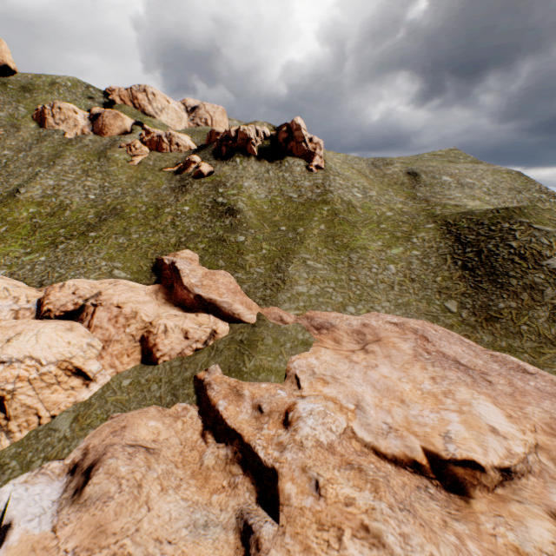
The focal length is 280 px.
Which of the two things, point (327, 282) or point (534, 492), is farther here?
point (327, 282)

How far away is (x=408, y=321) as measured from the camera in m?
26.0

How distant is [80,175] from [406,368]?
6799 cm

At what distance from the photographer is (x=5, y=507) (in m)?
12.8

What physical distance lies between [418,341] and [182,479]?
19.8 metres

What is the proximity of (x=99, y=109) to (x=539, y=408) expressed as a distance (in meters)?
98.5

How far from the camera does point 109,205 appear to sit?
50219 millimetres

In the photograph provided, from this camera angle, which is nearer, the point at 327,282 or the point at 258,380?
the point at 258,380

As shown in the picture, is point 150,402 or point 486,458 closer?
point 486,458

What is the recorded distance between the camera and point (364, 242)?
37.5 metres

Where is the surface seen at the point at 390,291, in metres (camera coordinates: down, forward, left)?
(1.48, 30.61, -12.39)

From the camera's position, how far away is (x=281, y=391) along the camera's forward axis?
2036cm

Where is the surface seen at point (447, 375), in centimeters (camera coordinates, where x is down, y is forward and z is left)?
(721, 2050, -1252)

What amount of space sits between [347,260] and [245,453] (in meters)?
24.9

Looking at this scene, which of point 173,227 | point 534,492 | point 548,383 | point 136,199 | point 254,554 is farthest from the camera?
point 136,199

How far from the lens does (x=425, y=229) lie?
127 feet

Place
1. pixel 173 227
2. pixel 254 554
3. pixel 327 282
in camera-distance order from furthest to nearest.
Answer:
pixel 173 227 > pixel 327 282 > pixel 254 554

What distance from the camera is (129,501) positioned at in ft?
41.5

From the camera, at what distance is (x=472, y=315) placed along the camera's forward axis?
1070 inches

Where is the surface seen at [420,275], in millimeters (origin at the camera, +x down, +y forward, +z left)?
(-250, 32000, -16450)

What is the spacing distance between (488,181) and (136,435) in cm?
7421

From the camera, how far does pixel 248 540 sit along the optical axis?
1186 centimetres

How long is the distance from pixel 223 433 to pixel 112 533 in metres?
7.00
